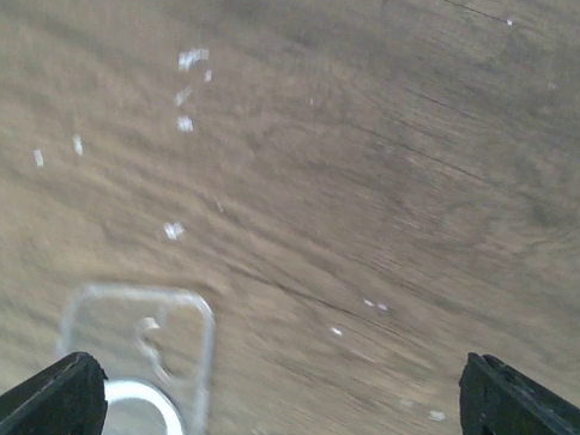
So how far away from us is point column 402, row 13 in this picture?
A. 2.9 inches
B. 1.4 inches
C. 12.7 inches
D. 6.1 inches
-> C
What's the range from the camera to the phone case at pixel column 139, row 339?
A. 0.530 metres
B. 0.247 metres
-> B
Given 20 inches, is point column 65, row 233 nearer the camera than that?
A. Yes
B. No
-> A
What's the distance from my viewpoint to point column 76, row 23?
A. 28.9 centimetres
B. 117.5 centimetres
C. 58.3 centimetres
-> A
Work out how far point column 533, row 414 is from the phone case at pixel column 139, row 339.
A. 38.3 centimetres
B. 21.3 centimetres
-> B
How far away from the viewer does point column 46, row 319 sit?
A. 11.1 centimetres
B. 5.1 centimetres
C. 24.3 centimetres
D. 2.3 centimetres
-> C
